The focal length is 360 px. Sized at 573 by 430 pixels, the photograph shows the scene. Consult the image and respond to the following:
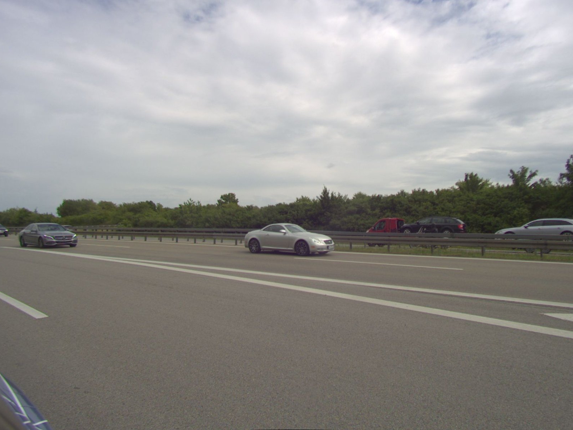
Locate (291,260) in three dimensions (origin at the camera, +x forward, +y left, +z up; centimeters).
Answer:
(1357, -20, -167)

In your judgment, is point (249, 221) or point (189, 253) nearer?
point (189, 253)

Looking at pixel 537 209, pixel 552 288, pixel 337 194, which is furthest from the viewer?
pixel 337 194

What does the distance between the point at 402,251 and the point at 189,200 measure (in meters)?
68.2

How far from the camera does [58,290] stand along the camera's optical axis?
7837mm

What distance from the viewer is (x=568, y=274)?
30.3ft

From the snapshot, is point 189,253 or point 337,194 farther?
point 337,194

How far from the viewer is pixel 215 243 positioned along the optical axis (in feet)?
58.0

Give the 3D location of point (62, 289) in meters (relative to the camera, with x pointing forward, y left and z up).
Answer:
(7.91, 4.88, -1.57)

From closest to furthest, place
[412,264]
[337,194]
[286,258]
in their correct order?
[412,264], [286,258], [337,194]

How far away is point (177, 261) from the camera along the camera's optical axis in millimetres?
13463

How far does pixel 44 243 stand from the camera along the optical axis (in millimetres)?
22509

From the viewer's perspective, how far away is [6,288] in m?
8.19

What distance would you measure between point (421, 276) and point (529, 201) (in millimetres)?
28396

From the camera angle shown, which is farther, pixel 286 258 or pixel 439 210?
pixel 439 210

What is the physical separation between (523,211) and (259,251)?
2537cm

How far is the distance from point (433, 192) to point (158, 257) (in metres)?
32.2

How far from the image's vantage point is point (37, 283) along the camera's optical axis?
8.78 metres

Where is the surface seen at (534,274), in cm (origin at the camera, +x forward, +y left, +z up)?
(937, -660, -153)

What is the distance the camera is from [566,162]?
100ft

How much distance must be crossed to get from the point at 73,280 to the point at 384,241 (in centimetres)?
1249

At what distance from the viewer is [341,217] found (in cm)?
4029

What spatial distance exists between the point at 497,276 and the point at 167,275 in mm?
8597
